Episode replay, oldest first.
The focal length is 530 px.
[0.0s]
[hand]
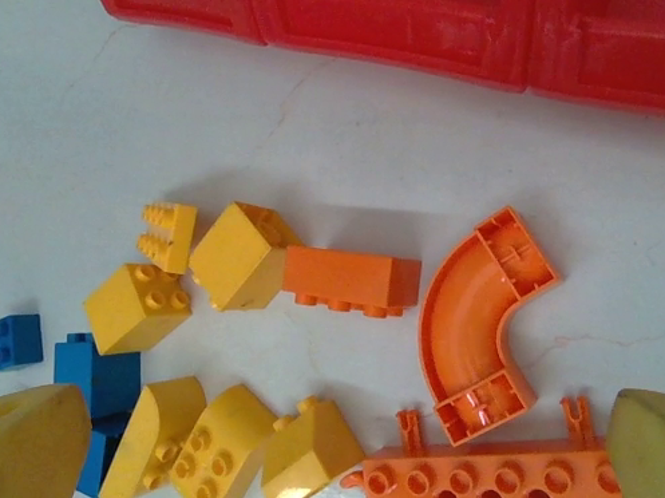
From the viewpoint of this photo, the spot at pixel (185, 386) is 27 centimetres away.
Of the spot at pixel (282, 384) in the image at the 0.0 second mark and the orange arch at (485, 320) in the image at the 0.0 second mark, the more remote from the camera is the spot at pixel (282, 384) in the image at the 0.0 second mark.
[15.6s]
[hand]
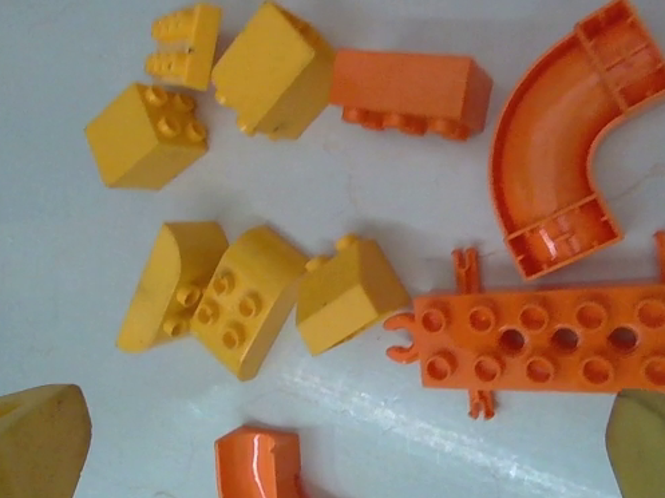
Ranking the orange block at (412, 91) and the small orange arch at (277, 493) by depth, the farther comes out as the small orange arch.
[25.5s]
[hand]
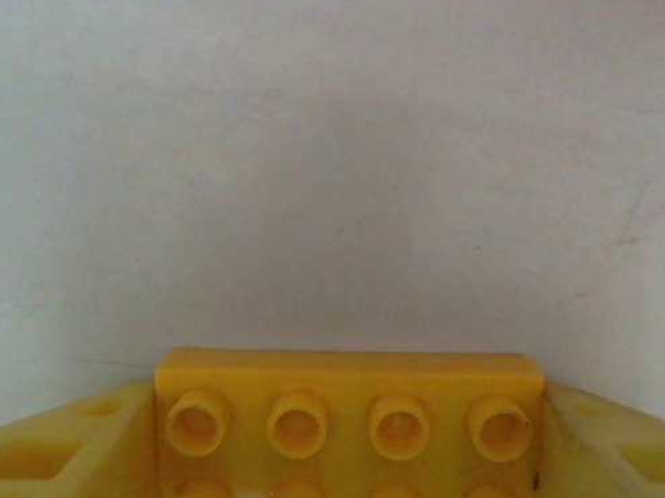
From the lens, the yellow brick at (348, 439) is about 9 centimetres away.
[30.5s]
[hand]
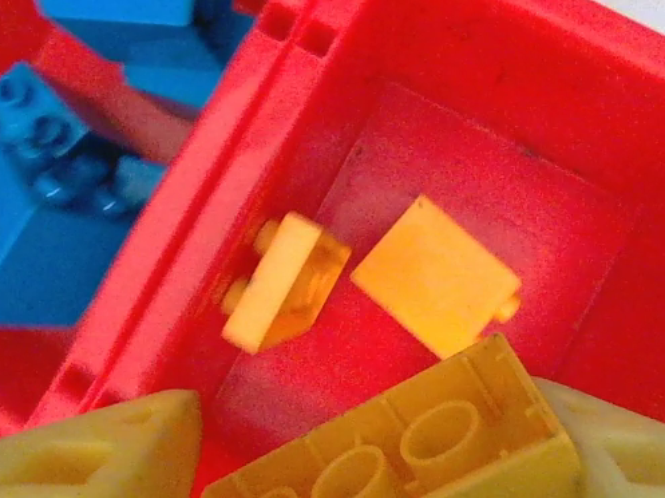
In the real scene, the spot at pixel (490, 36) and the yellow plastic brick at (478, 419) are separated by 9 centimetres, point to point.
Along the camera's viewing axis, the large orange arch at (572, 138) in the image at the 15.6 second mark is 16 centimetres out.
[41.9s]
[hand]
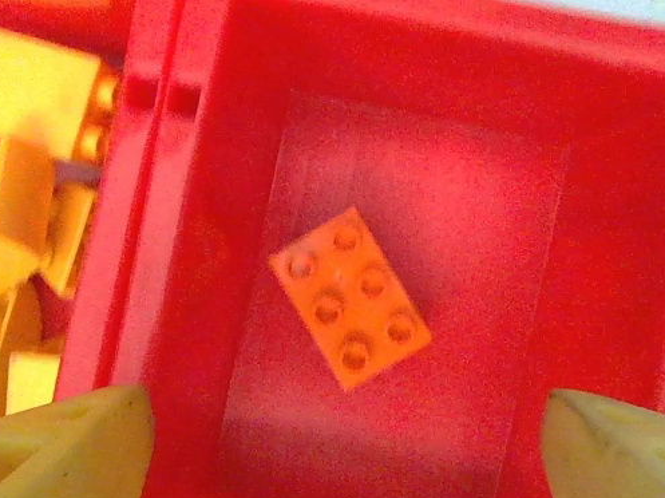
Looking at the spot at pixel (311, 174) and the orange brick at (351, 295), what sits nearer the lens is the orange brick at (351, 295).
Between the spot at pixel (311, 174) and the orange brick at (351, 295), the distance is 5 centimetres.
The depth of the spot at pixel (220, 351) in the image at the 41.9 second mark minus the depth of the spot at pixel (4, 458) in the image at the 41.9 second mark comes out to 8 centimetres.
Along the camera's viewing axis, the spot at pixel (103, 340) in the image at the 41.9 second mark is 11 centimetres out.
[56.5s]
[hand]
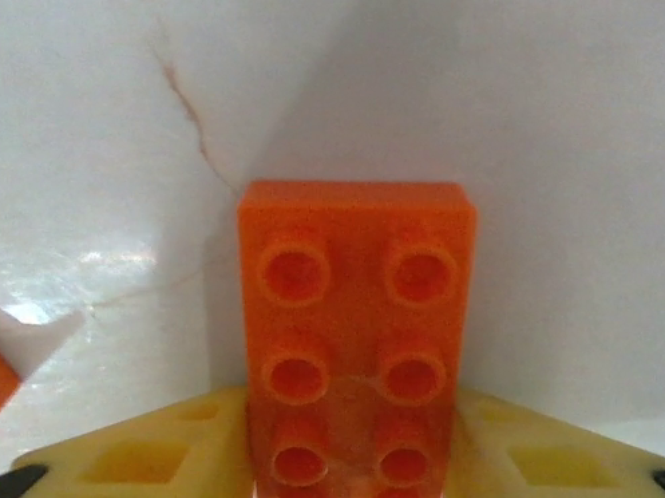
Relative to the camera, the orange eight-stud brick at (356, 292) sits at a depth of 7 centimetres.
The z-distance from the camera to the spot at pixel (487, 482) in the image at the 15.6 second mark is 19 centimetres.
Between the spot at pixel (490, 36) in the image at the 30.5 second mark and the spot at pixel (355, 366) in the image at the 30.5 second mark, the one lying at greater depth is the spot at pixel (355, 366) in the image at the 30.5 second mark.
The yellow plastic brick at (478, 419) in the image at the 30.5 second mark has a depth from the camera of 7 centimetres.
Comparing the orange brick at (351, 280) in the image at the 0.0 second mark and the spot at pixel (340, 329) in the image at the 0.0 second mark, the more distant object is the spot at pixel (340, 329) in the image at the 0.0 second mark.
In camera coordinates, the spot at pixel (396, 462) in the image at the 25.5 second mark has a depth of 9 centimetres.
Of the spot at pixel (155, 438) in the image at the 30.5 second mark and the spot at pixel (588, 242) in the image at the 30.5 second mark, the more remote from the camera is the spot at pixel (588, 242) in the image at the 30.5 second mark.
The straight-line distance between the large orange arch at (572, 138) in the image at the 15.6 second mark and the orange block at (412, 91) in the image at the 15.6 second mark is 5 centimetres.
